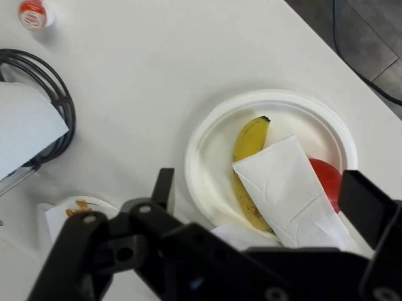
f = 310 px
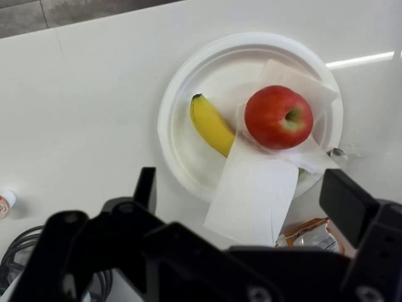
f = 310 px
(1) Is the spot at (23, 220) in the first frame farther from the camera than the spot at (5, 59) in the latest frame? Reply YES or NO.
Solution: YES
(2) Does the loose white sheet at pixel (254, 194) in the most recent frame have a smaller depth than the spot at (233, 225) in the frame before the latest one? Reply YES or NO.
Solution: YES
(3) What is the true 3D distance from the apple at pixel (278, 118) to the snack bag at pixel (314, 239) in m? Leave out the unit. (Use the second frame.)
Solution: 0.175
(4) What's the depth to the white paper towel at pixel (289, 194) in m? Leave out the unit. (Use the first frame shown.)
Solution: 0.380
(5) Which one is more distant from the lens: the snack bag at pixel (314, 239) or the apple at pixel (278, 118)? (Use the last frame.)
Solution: snack bag
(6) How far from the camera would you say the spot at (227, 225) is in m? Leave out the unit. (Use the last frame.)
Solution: 0.339
